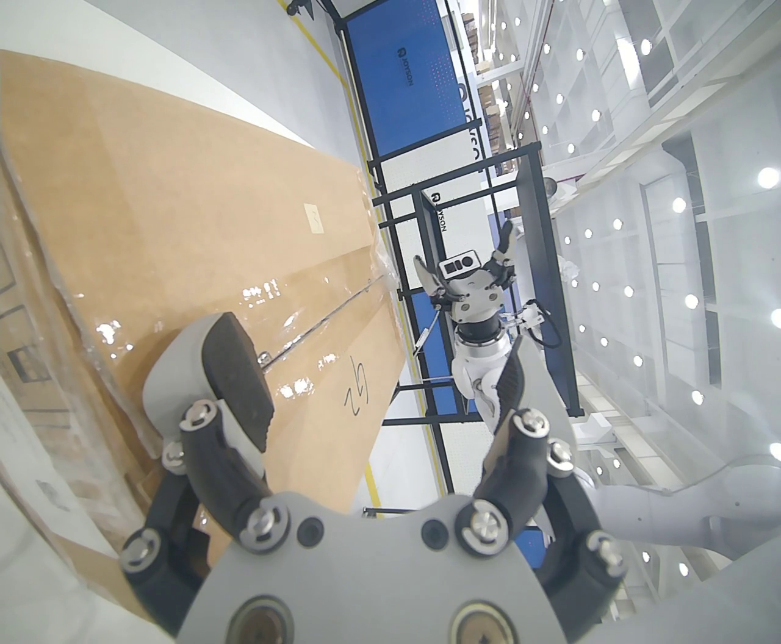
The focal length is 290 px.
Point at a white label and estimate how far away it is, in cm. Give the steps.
Position in the image: (313, 213)
Endpoints: (309, 204), (318, 233)
Apparent span = √((318 − 309)² + (233 − 204)²) = 30 px
Real span ≈ 2.6 cm
Distance = focal length × real span ÷ apparent span = 290 × 2.6 ÷ 30 = 25.1 cm
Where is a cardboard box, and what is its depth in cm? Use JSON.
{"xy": [147, 211], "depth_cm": 11.7}
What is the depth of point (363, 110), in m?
2.944
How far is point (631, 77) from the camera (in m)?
3.358
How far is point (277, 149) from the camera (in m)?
0.218
